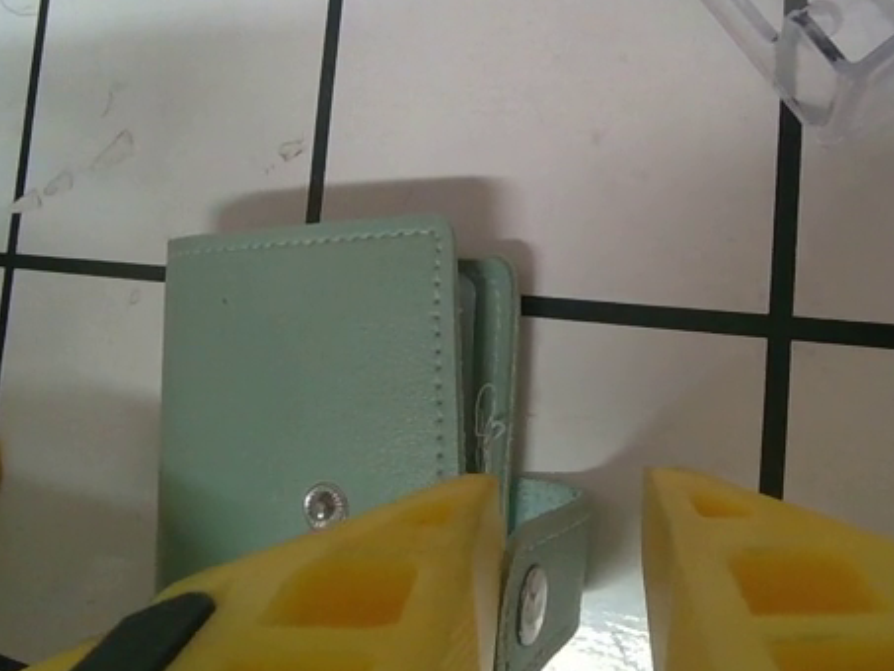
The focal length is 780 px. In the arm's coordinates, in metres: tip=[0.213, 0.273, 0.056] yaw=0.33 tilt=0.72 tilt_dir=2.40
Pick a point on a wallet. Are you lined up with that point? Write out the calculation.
Wallet: pixel (340, 356)
Where the gripper would land if it went straight down: (672, 462)
Error right in the picture: about -0.055 m
Error up in the picture: about 0.019 m
Picture right, in the arm's axes = (cos(yaw), sin(yaw)) = (cos(0.33), sin(0.33)) = (0.946, 0.324)
Picture up, in the arm's axes = (-sin(yaw), cos(yaw)) = (-0.324, 0.946)
Move = error right * picture right + error up * picture up = -0.055 * (0.946, 0.324) + 0.019 * (-0.324, 0.946) = (-0.058, 0.000) m
Goal = tip + move = (0.213, 0.273) + (-0.058, 0.000) = (0.155, 0.273) m
Length of the move = sqrt((-0.058)^2 + 0.000^2) = 0.058 m
Lined up (within 0.02 m)? 0.058 >= 0.02, so no
